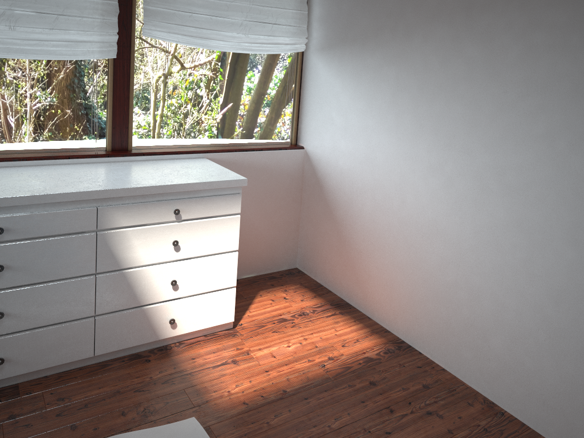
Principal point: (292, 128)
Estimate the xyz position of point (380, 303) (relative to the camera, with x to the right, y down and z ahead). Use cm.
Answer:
(53, 105, 300)

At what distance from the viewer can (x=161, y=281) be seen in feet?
8.28

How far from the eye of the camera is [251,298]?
126 inches

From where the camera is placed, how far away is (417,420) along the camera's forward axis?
86.4 inches

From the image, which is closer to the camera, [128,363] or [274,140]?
[128,363]

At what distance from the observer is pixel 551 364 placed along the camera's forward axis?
6.96 feet

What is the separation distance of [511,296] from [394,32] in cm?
151

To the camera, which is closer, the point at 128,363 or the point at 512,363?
the point at 512,363

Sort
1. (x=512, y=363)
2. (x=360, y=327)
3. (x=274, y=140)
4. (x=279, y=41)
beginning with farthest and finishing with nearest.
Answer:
(x=274, y=140), (x=279, y=41), (x=360, y=327), (x=512, y=363)

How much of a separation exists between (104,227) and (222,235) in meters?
0.62

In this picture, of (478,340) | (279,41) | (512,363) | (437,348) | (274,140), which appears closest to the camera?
(512,363)

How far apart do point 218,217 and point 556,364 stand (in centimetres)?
170

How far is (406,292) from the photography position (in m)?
2.82

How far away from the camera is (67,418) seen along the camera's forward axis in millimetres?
2058

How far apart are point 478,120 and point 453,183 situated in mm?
350

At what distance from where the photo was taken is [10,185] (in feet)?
7.43

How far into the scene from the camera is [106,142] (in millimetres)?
2978

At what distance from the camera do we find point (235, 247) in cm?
273

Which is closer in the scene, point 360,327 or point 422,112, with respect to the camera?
point 422,112

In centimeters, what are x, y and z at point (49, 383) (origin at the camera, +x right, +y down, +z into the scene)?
(-110, 116, 226)

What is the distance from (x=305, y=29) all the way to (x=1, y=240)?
227cm

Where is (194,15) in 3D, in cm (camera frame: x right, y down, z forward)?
(-60, -70, 307)

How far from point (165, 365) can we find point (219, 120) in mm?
1525
